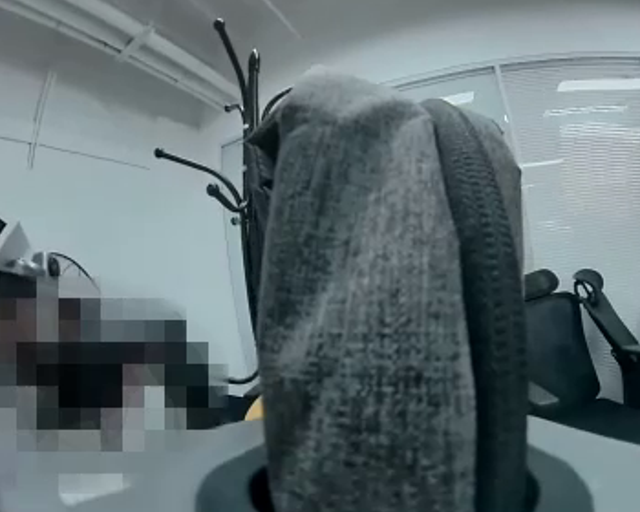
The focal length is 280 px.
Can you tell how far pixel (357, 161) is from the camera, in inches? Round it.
~3 in.
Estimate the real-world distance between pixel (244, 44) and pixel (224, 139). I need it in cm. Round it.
~91 cm.
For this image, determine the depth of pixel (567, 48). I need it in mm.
~1030 mm.
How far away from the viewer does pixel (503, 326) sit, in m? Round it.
~0.05 m.
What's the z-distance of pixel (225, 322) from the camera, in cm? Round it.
~230 cm.
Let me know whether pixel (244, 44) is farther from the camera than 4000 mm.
No.
